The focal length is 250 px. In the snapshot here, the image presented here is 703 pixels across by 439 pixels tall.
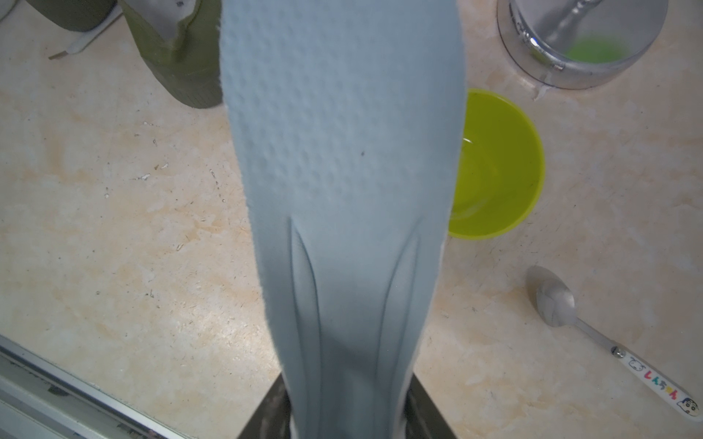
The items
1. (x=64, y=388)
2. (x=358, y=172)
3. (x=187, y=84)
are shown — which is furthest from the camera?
(x=64, y=388)

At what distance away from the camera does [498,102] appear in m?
0.197

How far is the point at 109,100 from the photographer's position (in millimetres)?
253

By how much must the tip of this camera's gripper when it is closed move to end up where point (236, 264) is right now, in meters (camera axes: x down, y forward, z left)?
(-0.021, 0.144, 0.109)

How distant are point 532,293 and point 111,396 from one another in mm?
412

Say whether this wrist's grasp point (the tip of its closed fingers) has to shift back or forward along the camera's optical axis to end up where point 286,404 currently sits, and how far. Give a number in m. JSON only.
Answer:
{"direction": "back", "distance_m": 0.019}

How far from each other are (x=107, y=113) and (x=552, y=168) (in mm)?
451

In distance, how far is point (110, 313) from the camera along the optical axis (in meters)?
0.238

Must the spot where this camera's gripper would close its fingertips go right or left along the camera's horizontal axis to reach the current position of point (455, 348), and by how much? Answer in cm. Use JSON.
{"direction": "right", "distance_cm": 10.0}

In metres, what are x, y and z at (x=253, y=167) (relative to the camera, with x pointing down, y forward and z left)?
(-0.015, 0.061, 0.024)

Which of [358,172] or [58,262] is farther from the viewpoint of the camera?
[58,262]

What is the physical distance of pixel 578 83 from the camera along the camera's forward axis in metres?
0.237

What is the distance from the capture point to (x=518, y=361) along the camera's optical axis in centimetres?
23.0

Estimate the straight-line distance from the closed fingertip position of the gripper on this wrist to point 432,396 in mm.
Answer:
180

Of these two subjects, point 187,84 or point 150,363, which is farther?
point 150,363

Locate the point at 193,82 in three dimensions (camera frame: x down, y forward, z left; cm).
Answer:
(-12.1, 21.4, 13.5)

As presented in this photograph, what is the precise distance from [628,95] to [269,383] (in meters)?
0.438

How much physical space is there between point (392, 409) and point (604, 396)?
0.288 metres

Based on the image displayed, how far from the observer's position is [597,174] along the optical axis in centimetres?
24.1

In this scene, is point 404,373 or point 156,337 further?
point 156,337

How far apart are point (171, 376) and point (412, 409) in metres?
0.259

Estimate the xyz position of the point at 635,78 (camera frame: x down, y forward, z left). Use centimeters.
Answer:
(-14.3, 24.6, -28.6)

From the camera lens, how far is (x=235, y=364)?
0.233 meters

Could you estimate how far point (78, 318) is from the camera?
0.238 meters

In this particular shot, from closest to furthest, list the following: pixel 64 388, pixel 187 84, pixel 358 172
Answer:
pixel 358 172, pixel 187 84, pixel 64 388

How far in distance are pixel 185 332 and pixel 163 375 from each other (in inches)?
1.66

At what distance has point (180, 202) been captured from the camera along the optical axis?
24.5cm
